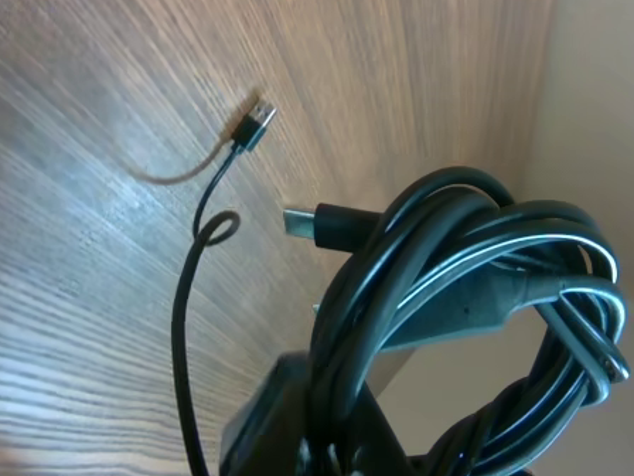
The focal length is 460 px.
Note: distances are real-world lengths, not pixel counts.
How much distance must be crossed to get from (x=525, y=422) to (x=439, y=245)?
60 millimetres

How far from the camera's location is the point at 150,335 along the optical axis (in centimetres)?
31.4

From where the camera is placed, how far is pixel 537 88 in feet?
1.97

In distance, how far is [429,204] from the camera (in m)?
0.10

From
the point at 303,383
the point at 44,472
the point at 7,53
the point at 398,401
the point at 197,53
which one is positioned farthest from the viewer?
the point at 398,401

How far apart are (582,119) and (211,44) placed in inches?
22.37

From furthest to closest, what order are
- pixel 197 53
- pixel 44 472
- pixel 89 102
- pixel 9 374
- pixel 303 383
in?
pixel 44 472, pixel 9 374, pixel 197 53, pixel 89 102, pixel 303 383

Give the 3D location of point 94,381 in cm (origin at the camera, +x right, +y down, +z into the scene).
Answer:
(-14.4, 9.3, 29.9)

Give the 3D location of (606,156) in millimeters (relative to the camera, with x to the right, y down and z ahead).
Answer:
(408, -115, 632)

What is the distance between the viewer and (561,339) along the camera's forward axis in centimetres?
11.3

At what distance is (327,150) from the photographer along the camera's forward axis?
34.5 cm

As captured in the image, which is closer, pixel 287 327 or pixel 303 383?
pixel 303 383

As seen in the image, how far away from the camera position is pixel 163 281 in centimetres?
29.5

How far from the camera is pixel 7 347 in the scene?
24.0 centimetres

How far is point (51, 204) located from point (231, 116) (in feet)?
0.34

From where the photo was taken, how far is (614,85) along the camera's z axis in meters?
0.54

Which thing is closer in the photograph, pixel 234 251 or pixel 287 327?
pixel 234 251

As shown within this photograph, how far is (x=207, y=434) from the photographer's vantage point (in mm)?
450

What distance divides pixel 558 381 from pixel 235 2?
0.705 feet

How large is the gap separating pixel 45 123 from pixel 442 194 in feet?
0.57

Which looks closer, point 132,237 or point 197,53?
point 197,53

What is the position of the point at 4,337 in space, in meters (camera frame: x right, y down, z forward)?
(-0.159, 0.051, 0.236)

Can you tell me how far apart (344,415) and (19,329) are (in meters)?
0.23
